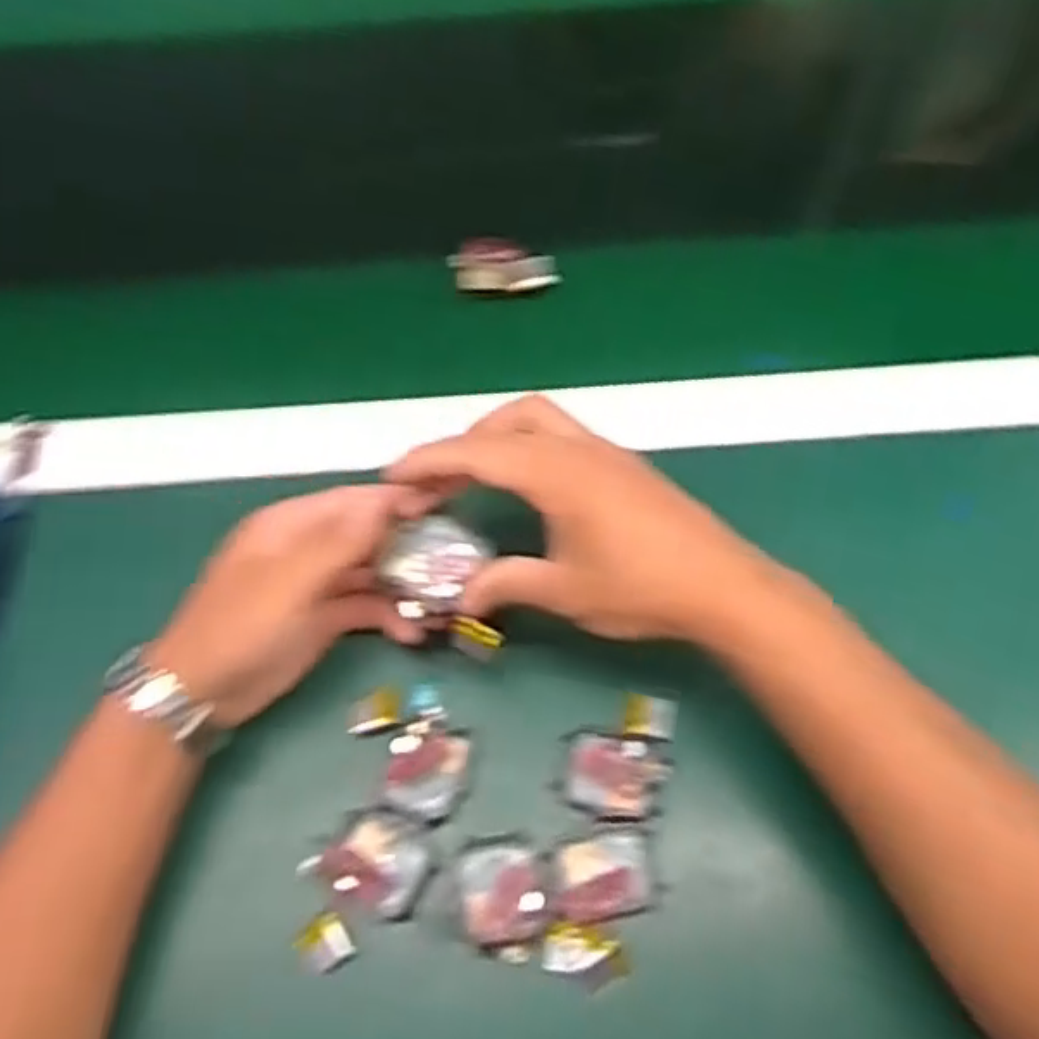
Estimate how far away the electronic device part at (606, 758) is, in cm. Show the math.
Edge pixels: (630, 693), (630, 822)
Real size ≈ 6.0 cm
Size in pixels = 822 − 693 = 129 px
Focal length ≈ 1010 px
Distance from the camera = focal length × real size ÷ size in pixels = 1010 × 6.0 ÷ 129 = 47.0 cm
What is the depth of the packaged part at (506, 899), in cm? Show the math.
Edge pixels: (505, 835), (505, 962)
Real size ≈ 5.6 cm
Size in pixels = 962 − 835 = 127 px
Distance from the camera = focal length × real size ÷ size in pixels = 1010 × 5.6 ÷ 127 = 44.5 cm
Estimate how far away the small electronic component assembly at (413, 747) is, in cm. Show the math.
Edge pixels: (427, 685), (427, 824)
Real size ≈ 6.5 cm
Size in pixels = 824 − 685 = 139 px
Distance from the camera = focal length × real size ÷ size in pixels = 1010 × 6.5 ÷ 139 = 47.2 cm
